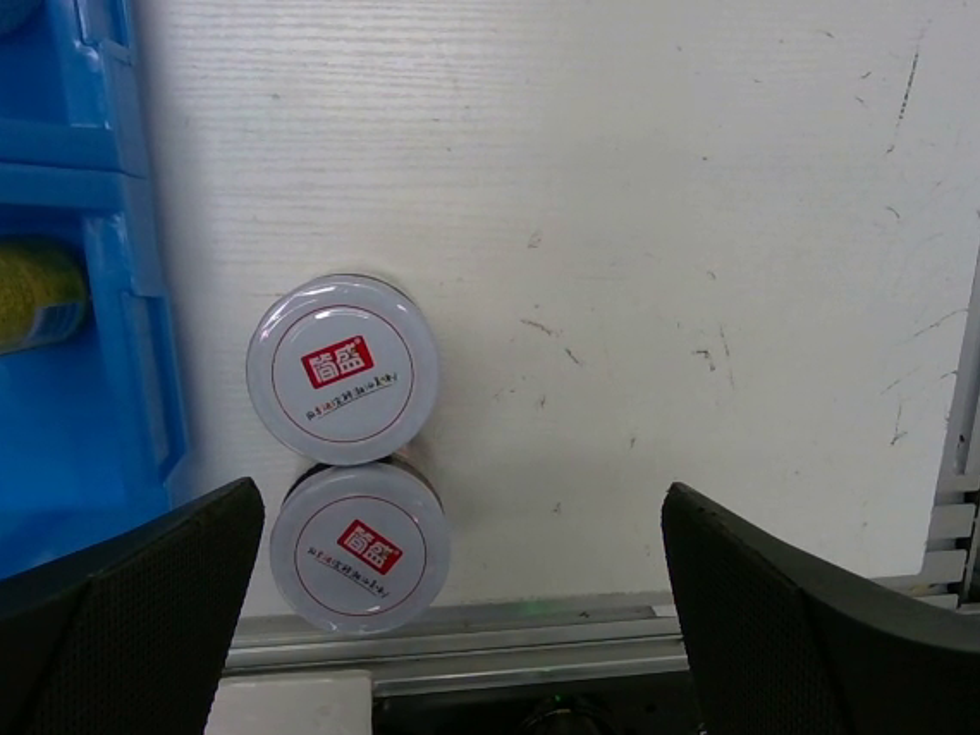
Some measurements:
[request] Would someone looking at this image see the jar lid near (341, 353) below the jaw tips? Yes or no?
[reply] No.
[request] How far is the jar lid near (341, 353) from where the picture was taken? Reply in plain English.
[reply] Close to 0.213m.
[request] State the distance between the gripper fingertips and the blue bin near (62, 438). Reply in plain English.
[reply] The blue bin near (62, 438) is 0.232m away.
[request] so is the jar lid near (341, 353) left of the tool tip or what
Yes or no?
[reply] Yes.
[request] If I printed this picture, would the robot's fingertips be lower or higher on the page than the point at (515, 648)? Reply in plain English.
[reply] In the picture, the robot's fingertips appear higher than the point at (515, 648).
